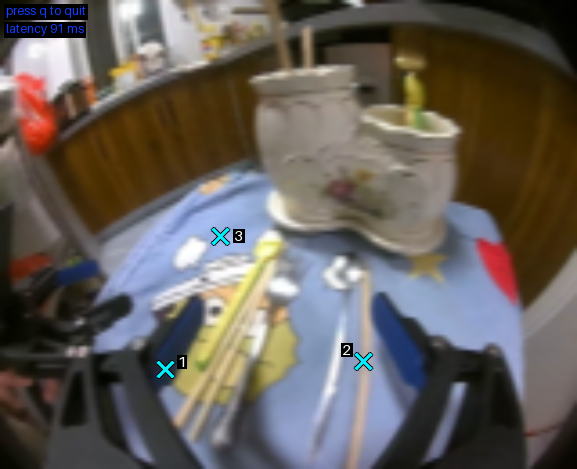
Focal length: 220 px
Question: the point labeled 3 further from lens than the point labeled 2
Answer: Yes.

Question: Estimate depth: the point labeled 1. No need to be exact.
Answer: About 7 cm.

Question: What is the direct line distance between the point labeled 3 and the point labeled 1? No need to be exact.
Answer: About 18 cm.

